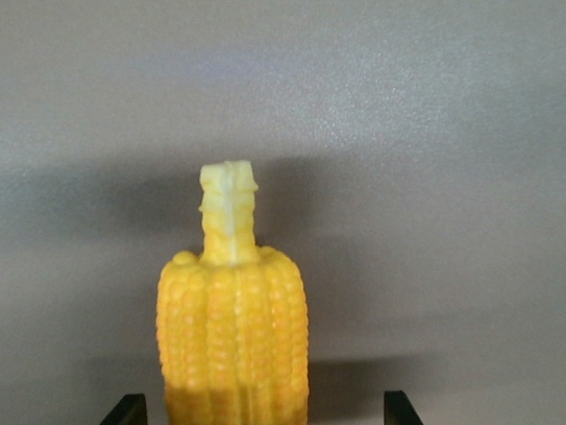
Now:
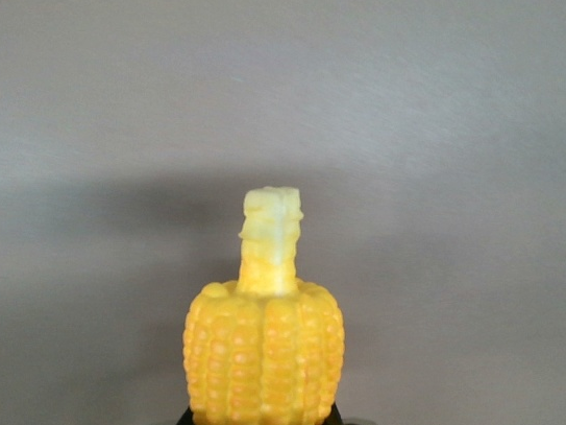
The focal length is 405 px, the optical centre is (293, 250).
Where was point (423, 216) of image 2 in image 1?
[355, 180]
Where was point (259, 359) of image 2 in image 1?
moved
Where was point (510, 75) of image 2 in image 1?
out of view
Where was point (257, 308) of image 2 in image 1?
moved
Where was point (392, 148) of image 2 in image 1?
[303, 84]
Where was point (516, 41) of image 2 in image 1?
out of view
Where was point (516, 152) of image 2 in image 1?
[482, 84]
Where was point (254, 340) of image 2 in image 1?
moved
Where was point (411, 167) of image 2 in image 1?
[332, 110]
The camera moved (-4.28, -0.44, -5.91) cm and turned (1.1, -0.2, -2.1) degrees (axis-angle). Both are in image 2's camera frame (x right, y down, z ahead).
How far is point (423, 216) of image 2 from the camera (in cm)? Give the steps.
Match in image 1: (355, 180)
Lens distortion: small
Corrected for the turn = (355, 180) rotated by (-1.1, 0.2, 2.1) degrees = (359, 190)
Disparity in x = 359 − 423 = -64 px
Pixels from centre = 359 − 293 = 66 px
Depth = (focal length × move right − pixels from centre × move ahead) / disparity = (405 × (-4.28) − 66 × (-5.91)) / (-64) = (-1733.4 − (-390.06)) / (-64) = -1343.34 / (-64) = 21.0 cm
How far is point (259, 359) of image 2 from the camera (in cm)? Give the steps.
Match in image 1: it moved, so can't triangulate
Depth by eye ≈ 11.0 cm
